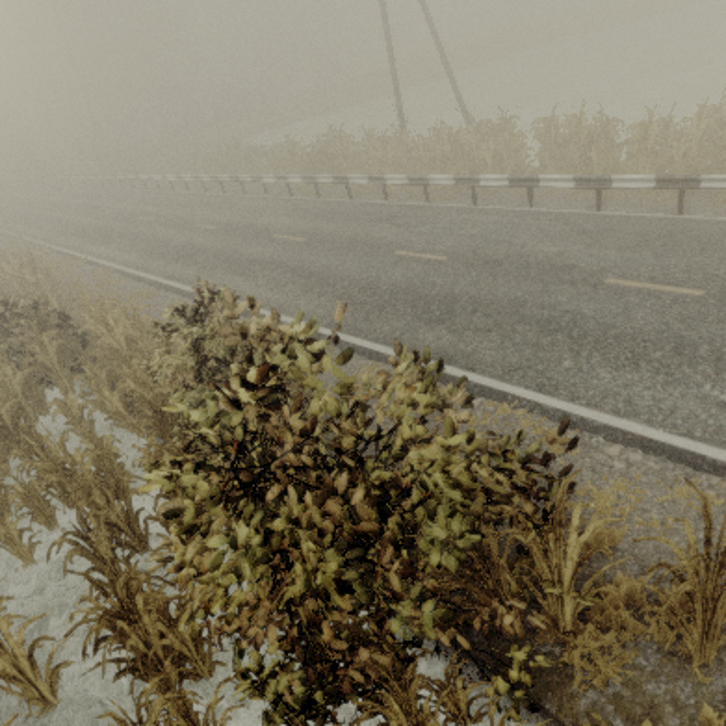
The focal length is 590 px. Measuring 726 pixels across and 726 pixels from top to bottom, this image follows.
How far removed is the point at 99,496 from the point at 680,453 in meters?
7.90

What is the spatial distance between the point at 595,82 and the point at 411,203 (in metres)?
21.5

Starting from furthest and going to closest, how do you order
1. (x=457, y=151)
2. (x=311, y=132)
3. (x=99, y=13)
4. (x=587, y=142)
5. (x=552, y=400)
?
(x=99, y=13) → (x=311, y=132) → (x=457, y=151) → (x=587, y=142) → (x=552, y=400)

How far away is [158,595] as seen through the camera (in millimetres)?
5782

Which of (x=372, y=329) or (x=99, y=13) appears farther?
(x=99, y=13)

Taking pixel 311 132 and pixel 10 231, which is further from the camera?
pixel 311 132

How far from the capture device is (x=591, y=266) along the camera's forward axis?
39.6 feet

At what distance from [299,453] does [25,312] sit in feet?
40.5

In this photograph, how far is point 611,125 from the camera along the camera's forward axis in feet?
60.7

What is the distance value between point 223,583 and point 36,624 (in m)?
5.22

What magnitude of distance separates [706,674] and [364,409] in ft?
12.6

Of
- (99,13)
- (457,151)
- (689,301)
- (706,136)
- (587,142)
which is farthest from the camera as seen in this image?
(99,13)

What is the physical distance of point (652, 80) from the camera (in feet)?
104

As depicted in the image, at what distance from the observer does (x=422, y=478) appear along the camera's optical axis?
4324 mm

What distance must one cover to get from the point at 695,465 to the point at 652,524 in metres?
1.13

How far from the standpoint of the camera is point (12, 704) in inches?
265

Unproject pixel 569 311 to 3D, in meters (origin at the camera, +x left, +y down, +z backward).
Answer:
(-3.66, -0.85, -10.71)

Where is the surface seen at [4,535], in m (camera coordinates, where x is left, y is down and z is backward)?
(5.33, 2.60, -8.64)

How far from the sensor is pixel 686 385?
320 inches

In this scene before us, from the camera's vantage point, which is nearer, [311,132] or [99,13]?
[311,132]
